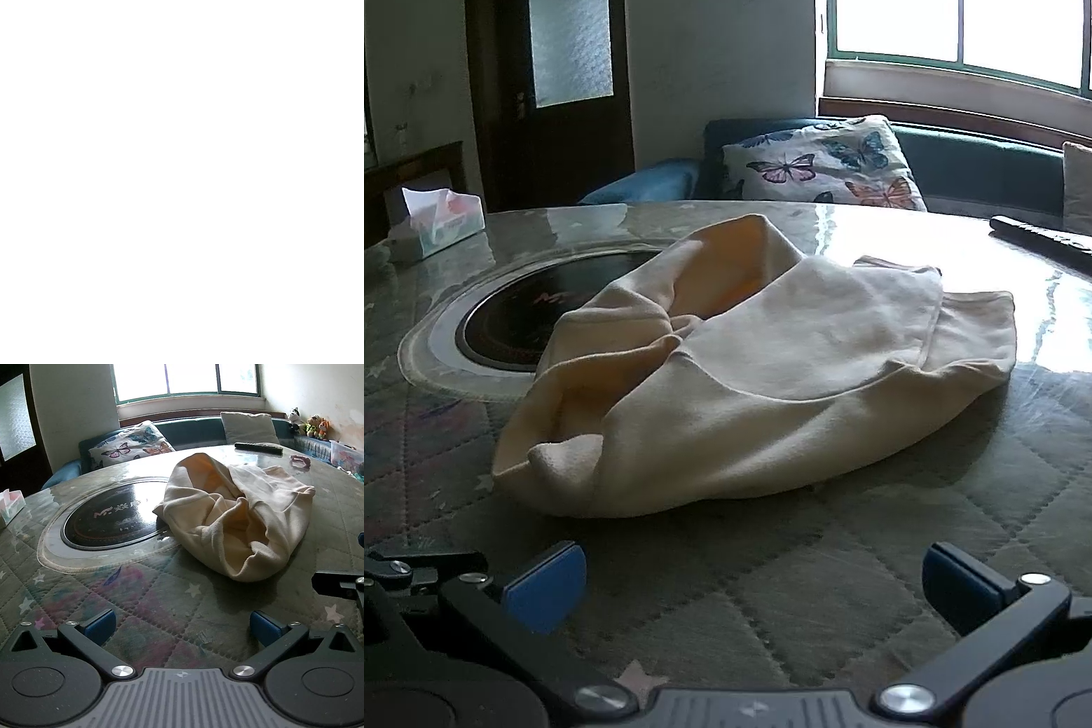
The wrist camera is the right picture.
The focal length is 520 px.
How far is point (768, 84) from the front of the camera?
73.28 inches

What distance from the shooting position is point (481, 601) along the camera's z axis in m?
0.08

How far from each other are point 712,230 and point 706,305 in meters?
0.06

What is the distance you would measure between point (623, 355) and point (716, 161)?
1.80 meters

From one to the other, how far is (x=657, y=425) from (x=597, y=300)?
128 millimetres

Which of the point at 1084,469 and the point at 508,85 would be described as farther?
the point at 508,85

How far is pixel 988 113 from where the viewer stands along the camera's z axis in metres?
2.17

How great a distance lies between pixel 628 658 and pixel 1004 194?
6.520 feet

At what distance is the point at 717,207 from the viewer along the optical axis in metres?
0.66

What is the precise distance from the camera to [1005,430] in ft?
0.79

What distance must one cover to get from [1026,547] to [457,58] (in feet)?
9.62

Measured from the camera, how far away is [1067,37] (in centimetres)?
191.2

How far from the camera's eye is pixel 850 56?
232.4 centimetres

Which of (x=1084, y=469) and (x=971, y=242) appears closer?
(x=1084, y=469)

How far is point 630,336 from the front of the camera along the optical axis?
0.28 metres

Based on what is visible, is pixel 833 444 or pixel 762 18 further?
pixel 762 18

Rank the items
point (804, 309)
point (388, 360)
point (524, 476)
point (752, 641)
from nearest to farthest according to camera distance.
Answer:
point (752, 641)
point (524, 476)
point (804, 309)
point (388, 360)

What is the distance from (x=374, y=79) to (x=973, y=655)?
3454 mm

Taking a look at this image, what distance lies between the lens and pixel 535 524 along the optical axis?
204 mm

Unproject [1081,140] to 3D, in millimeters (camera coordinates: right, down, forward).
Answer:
(1607, -1105, 1858)

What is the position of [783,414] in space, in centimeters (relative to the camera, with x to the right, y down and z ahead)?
(2.4, 2.2, 22.2)

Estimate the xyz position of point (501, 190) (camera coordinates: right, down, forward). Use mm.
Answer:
(-1204, -944, 2479)

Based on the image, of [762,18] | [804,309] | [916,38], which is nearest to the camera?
[804,309]
